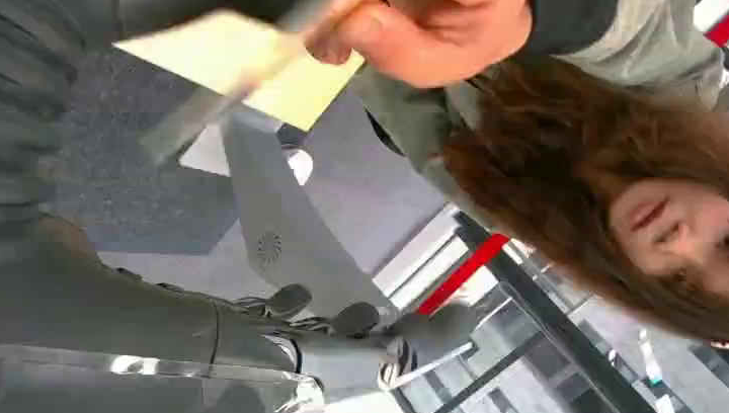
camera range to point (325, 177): 86.5 in
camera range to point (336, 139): 79.6 in
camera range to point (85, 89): 45.5 in
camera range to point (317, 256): 49.1 in
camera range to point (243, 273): 94.9 in
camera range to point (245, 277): 97.2 in
